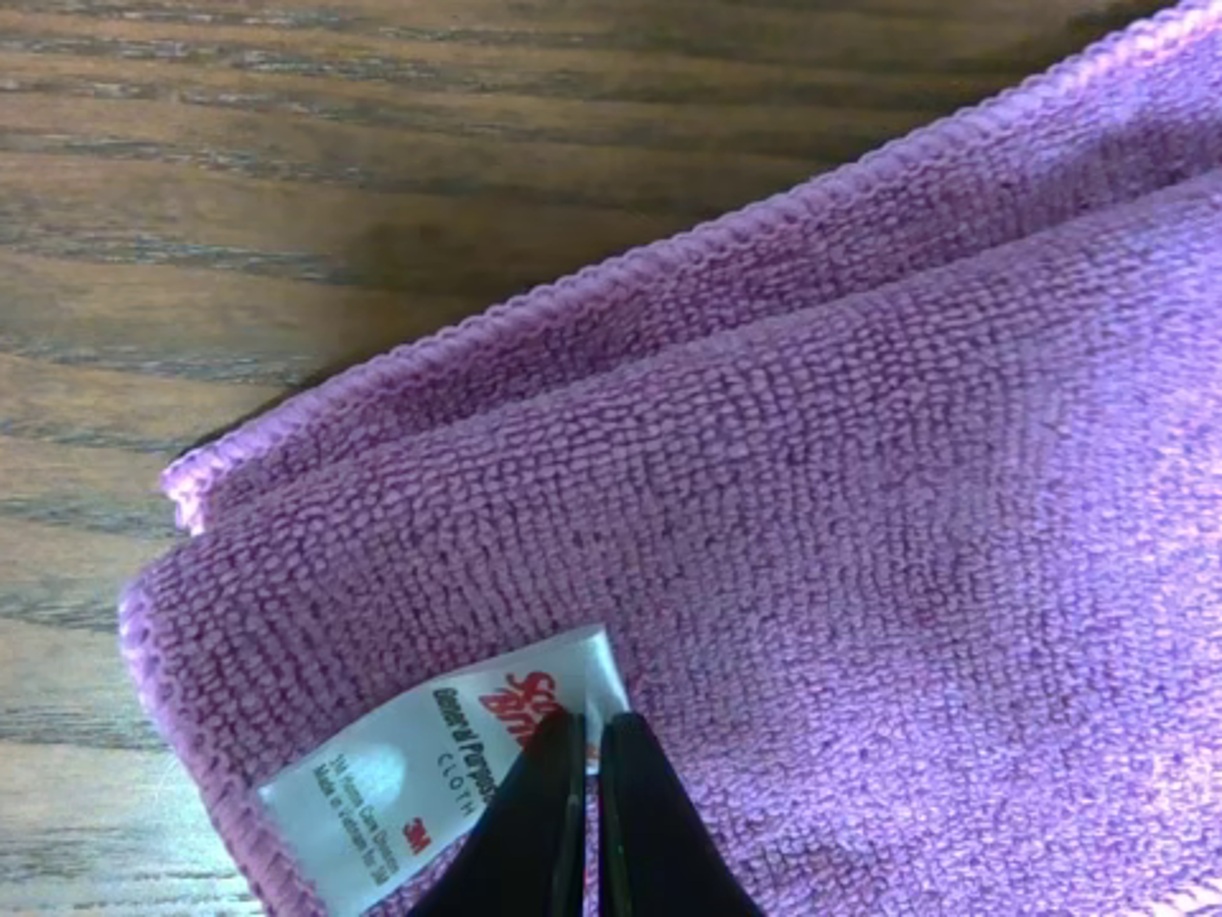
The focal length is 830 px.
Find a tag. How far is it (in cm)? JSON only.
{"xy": [375, 801], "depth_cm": 8.5}
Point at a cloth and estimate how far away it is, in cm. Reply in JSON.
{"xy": [930, 444], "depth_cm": 8.8}
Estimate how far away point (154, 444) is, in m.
0.10
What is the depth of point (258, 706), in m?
0.08
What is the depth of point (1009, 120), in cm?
9.4
